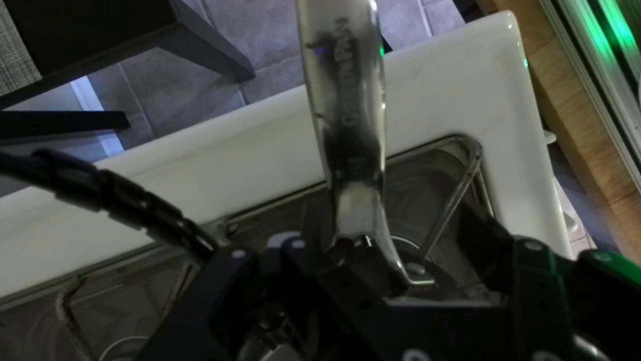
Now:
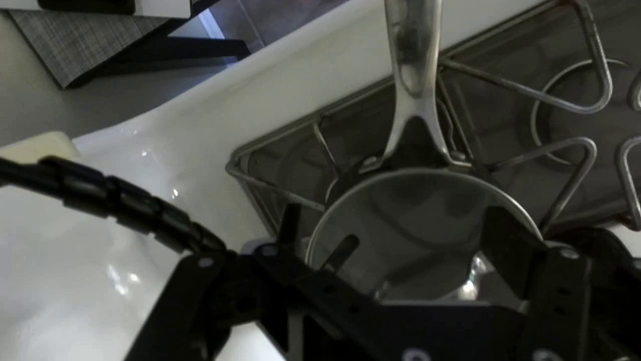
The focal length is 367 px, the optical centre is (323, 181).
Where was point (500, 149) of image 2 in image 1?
hidden
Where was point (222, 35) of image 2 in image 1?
[100, 104]
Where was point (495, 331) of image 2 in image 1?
on the gripper
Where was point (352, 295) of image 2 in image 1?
on the gripper
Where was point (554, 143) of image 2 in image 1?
hidden
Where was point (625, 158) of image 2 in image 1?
hidden
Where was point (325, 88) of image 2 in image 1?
[89, 246]
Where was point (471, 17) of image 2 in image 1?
[254, 186]
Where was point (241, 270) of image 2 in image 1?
on the gripper
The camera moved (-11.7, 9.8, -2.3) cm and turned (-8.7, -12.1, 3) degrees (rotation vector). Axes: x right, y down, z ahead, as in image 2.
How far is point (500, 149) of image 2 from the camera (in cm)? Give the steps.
In image 1: hidden, so can't triangulate
Depth by eye: about 34.5 cm
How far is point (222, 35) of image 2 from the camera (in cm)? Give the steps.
In image 1: (100, 104)
Lens distortion: small
Corrected for the turn = (100, 104) rotated by (8.7, 12.1, -3) degrees = (184, 64)
Parallax in x = 184 - 222 = -38 px
Pixels from centre = 184 - 323 = -139 px
Depth = (focal length * move right - pixels from centre * move ahead) / parallax = (367 * (-11.7) - (-139) * (-2.3)) / (-38) = (-4293.9 - 319.7) / (-38) = -4613.6 / (-38) = 121.4 cm
